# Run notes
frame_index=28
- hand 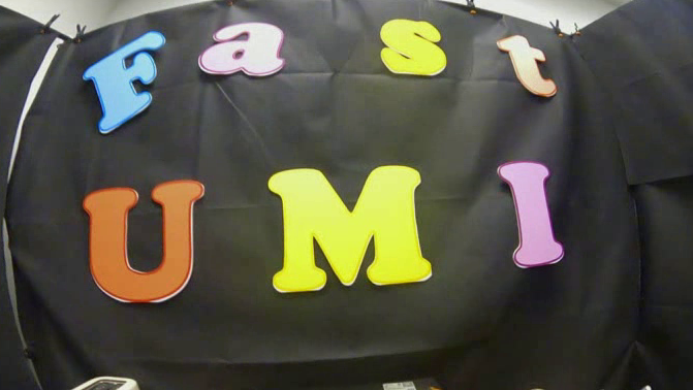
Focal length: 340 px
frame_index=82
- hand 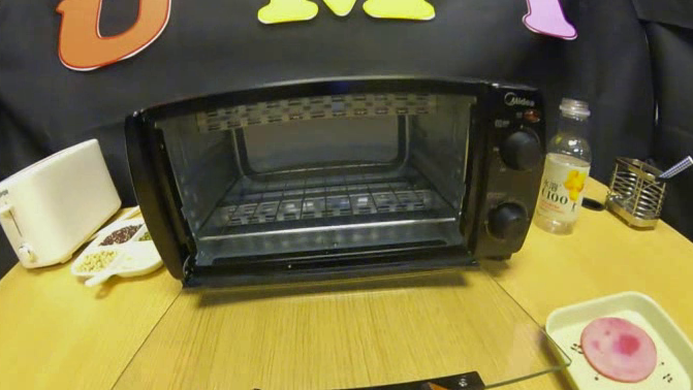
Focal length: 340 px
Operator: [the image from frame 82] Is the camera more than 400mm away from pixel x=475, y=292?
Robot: No
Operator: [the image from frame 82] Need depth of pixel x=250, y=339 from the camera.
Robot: Approximately 209mm.
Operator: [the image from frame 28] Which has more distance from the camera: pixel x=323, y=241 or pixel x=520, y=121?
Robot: Pixel x=520, y=121 lies farther out.
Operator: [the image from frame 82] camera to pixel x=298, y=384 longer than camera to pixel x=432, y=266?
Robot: No
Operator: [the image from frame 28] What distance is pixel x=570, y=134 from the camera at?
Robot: It's 744mm away.
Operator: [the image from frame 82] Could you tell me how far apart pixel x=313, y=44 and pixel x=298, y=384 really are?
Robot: approx 553mm
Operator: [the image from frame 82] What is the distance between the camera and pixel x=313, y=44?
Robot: Pixel x=313, y=44 sits about 517mm away.
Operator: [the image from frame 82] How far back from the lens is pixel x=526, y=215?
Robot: Depth: 238mm.
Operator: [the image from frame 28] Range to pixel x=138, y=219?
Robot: Estimated at 584mm.
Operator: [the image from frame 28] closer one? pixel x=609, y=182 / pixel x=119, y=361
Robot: Pixel x=119, y=361, by the look of it.
